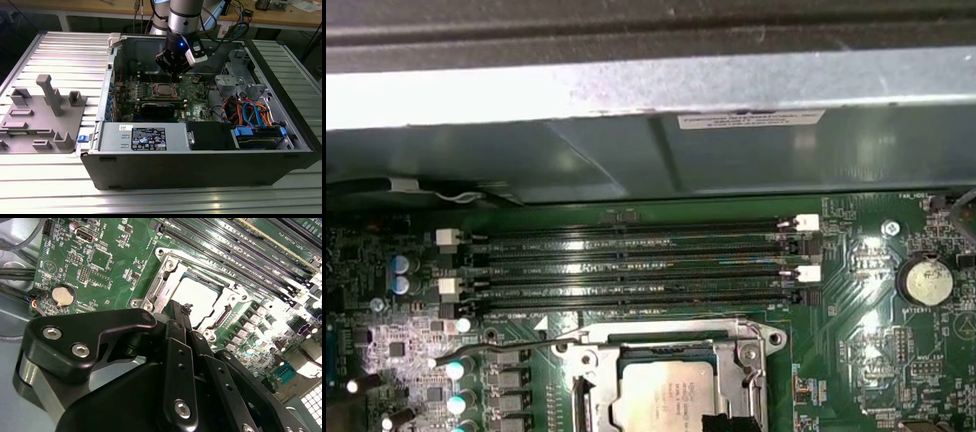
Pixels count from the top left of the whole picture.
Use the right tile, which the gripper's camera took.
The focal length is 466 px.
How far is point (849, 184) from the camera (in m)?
0.182
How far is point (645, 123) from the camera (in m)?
0.096
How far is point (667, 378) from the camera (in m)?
0.196
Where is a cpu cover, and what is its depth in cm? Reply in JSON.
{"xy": [667, 346], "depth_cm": 20.1}
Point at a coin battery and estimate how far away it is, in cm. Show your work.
Position in the image: (927, 279)
Opposite edges: (904, 261), (944, 300)
Span in pixels = √((944 - 904)² + (300 - 261)²) = 56 px
Actual span ≈ 2.3 cm
Distance = focal length × actual span / span in pixels = 466 × 2.3 / 56 = 19.1 cm
